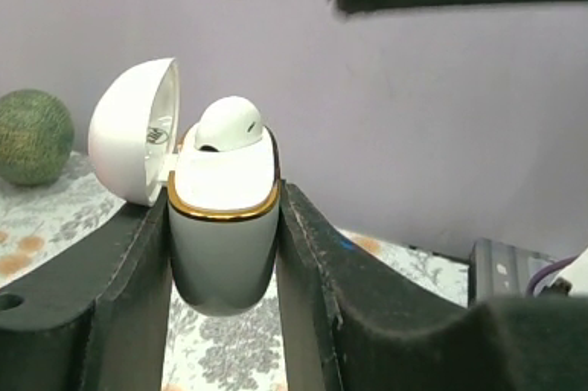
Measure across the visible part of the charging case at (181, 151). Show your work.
Real span ~ 5.1 cm
Edges: (125, 72), (270, 276)
Span in the image = sqrt((270 - 125)**2 + (276 - 72)**2) = 250 px
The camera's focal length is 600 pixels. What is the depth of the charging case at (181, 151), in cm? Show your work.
Distance from the camera = focal length * real span / span in the image = 600 * 5.1 / 250 = 12.2 cm
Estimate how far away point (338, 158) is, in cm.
78.3
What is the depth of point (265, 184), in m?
0.12
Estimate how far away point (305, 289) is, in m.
0.08
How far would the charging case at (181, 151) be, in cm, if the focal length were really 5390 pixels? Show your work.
Distance from the camera = focal length * real span / span in the image = 5390 * 5.1 / 250 = 110.0 cm
